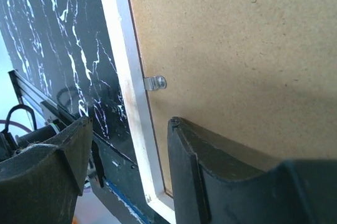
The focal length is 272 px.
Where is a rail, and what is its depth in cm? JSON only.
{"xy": [117, 20], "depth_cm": 14.8}
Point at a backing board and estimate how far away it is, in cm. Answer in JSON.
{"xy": [283, 32], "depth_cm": 8.6}
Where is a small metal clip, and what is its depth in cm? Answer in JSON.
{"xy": [156, 83], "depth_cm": 15.4}
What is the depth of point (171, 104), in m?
0.149
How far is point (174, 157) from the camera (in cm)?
11.9
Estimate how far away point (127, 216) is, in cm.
31.4
